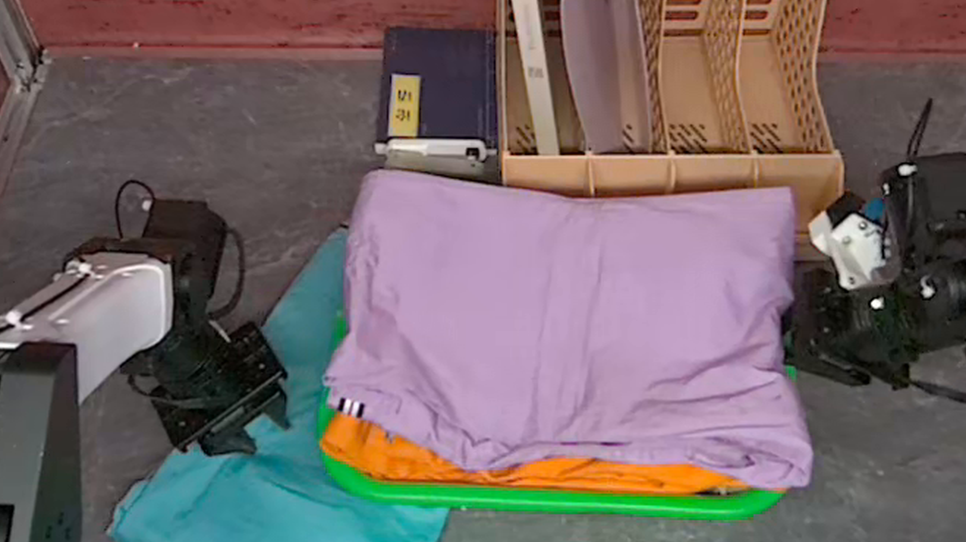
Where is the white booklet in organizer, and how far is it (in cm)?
(534, 65), 92.4 cm
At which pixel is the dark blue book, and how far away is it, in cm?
(436, 81), 120.1 cm
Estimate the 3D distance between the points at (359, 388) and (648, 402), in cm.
22.1
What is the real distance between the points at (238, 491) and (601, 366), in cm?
32.1
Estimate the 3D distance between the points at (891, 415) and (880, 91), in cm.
41.0
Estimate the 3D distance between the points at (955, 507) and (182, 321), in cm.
66.3
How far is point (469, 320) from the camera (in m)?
0.865
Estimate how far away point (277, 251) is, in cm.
105.7
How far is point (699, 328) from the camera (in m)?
0.865
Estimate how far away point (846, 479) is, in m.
0.918
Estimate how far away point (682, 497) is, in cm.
78.3
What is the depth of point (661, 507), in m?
0.789
